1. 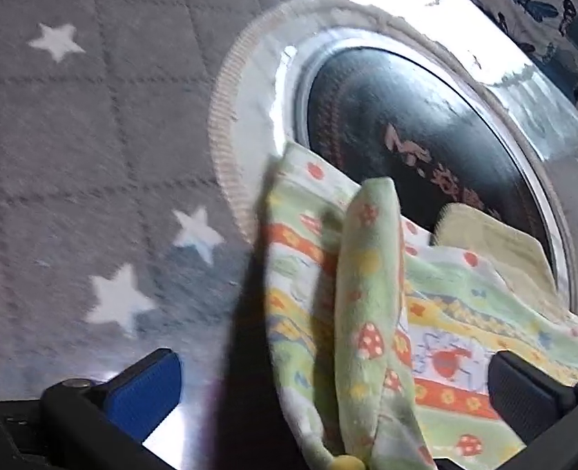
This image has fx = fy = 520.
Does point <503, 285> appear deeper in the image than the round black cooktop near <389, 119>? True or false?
False.

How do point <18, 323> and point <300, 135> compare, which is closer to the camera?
Point <18, 323>.

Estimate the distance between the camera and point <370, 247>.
~18.9cm.

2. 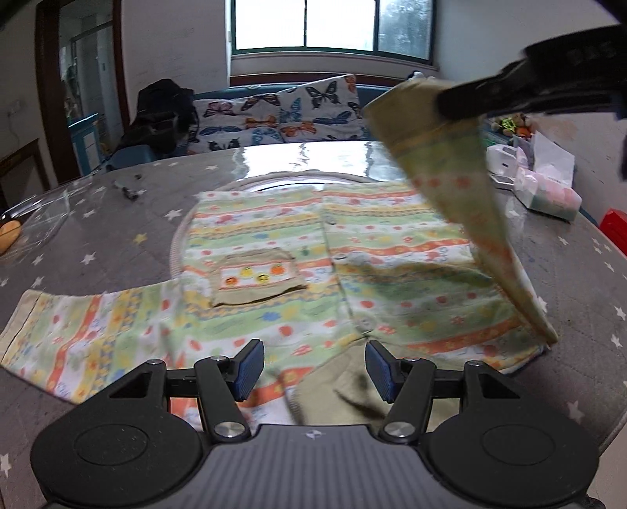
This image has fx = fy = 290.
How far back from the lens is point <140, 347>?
~18.2cm.

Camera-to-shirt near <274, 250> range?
~28.4cm.

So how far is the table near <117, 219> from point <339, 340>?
~36.8cm.

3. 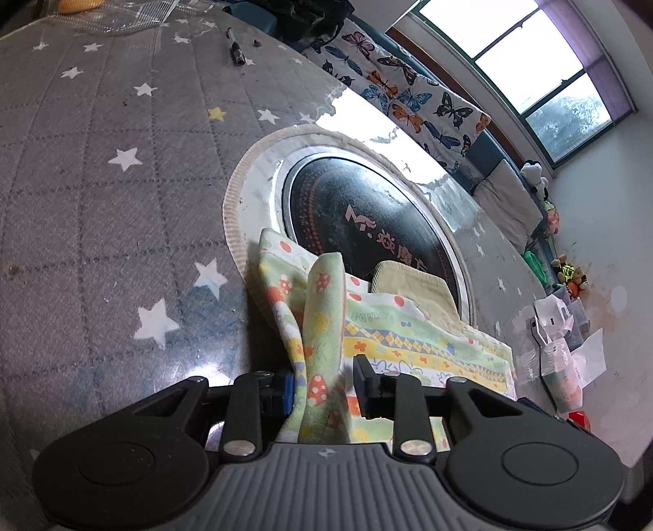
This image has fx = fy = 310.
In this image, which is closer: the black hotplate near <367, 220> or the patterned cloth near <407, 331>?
The patterned cloth.

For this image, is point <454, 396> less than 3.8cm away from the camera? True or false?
False.

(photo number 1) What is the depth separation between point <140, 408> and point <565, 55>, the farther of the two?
~171.5cm.

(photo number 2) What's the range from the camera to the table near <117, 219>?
~34.7cm.

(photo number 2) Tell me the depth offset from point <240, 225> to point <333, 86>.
~136.7cm.

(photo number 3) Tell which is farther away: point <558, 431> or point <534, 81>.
Point <534, 81>.

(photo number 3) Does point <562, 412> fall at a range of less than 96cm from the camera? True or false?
True.

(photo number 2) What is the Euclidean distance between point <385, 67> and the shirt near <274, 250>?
~299.2cm.

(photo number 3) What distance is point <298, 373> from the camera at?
~13.7cm.

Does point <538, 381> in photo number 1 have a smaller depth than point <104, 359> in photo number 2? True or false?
True.

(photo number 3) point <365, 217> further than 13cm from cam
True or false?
True.

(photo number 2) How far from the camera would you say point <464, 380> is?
~8.2cm.

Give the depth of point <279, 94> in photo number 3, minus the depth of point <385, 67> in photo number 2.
-199.7cm.

